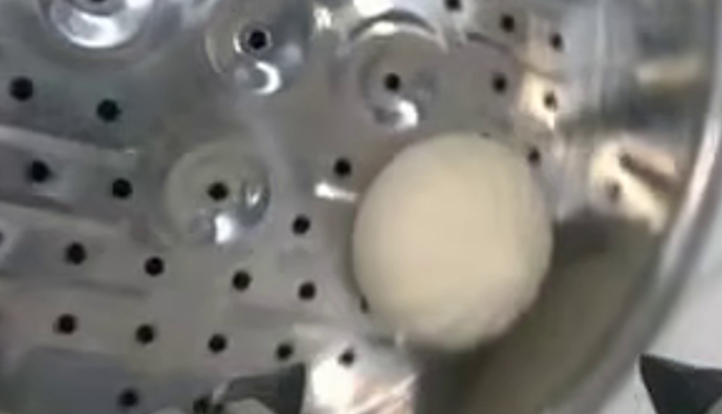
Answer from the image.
What is the Euclidean distance between the tray at <81, 13> and pixel <480, 106>? Answer: I'd say 14.3 cm.
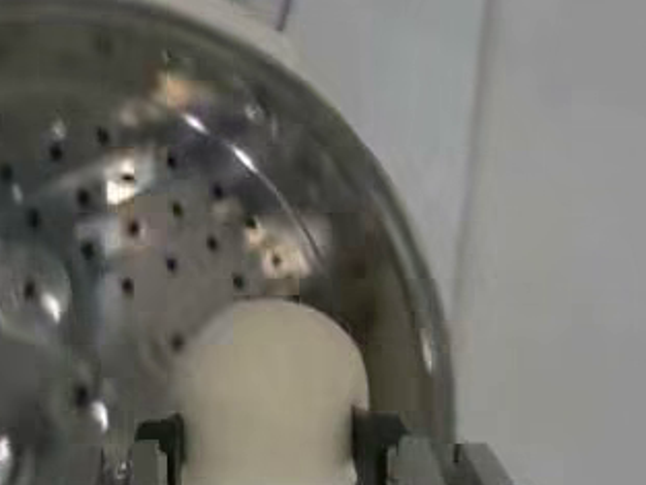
What is the Euclidean distance between the baozi at <269, 389> and pixel <372, 42>? Answer: I'd say 44.9 cm.
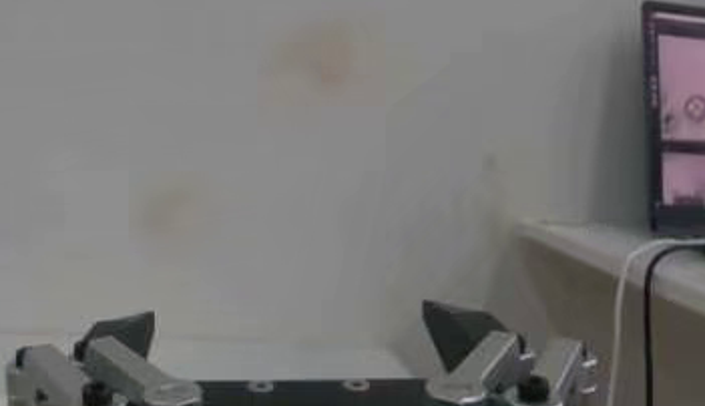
What is the Euclidean distance between pixel <452, 228> and pixel <673, 81>? Answer: I'd say 28.5 cm.
